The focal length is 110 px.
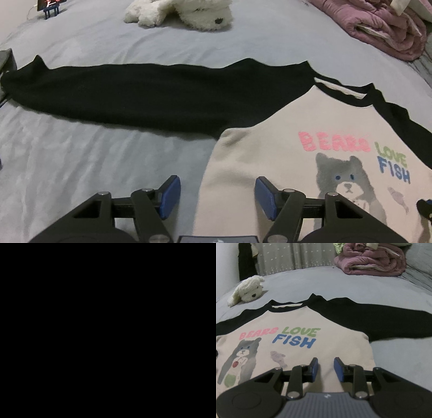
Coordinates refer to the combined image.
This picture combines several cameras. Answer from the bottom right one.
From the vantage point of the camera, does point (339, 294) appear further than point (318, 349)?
Yes

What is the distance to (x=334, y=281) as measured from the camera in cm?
56.0

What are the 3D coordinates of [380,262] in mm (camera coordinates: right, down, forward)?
(406, -506, 658)

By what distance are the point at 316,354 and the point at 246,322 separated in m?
0.25

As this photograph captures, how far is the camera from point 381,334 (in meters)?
0.20

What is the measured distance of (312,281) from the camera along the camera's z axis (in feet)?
1.92

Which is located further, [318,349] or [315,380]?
[318,349]

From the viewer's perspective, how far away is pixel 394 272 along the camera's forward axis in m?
0.68

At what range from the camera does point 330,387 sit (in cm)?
13.0

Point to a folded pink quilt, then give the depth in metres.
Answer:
(372, 261), 0.655 metres

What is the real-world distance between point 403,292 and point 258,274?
8.973ft

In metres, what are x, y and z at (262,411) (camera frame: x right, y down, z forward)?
(-0.029, 0.037, 0.037)

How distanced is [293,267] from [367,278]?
1.98 meters

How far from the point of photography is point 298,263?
198.3cm

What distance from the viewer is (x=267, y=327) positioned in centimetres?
25.3

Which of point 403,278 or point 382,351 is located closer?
point 382,351

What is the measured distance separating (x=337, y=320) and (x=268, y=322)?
0.17 meters

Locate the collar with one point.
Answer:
(286, 306)

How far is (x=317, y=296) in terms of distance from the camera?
0.32 metres
